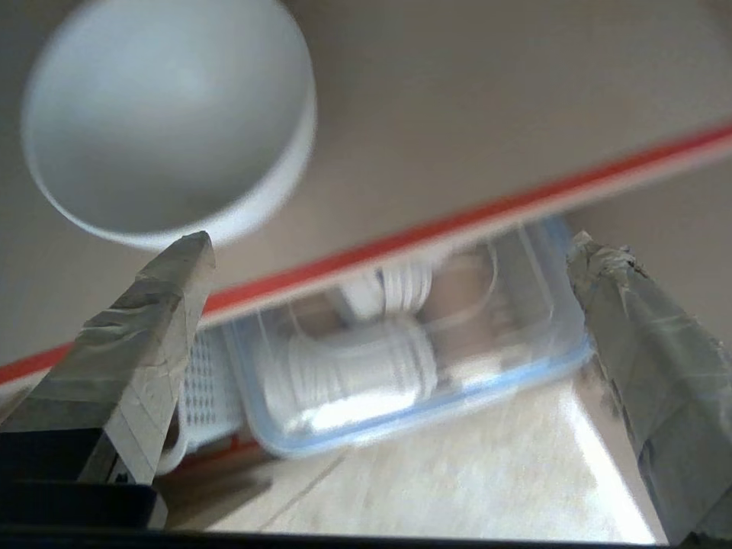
Query: How far into the scene is the red-edged shelf at (476, 217), counting from the camera? Tell me briefly.
Result: The red-edged shelf at (476, 217) sits 22.0 cm from the camera.
Query: How far into the scene is pixel (61, 119), counting from the camera? Tell me briefly.
Result: Pixel (61, 119) sits 19.1 cm from the camera.
Query: How far into the scene is the dish at (168, 122), counting from the camera? Tell me briefly.
Result: The dish at (168, 122) sits 21.5 cm from the camera.
Query: How far into the scene is pixel (197, 59), counting from the camera? Tell me briefly.
Result: Pixel (197, 59) sits 20.6 cm from the camera.
